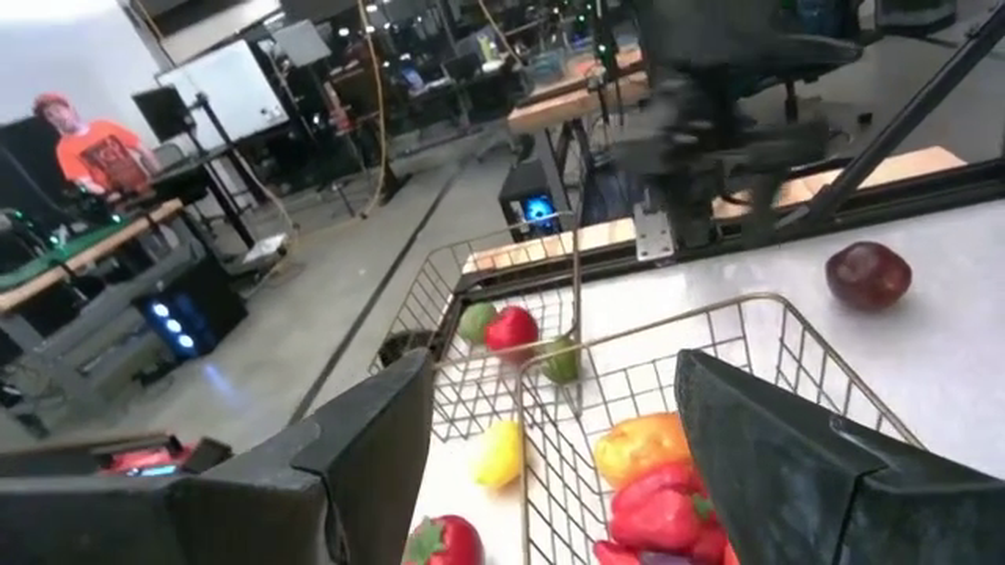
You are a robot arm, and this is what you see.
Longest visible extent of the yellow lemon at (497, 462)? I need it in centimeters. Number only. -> 5.9
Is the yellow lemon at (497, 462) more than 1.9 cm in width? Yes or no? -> yes
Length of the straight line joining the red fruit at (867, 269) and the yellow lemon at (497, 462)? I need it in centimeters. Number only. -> 39.8
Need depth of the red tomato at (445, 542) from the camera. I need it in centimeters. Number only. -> 37.7
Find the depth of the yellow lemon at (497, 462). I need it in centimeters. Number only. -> 46.6
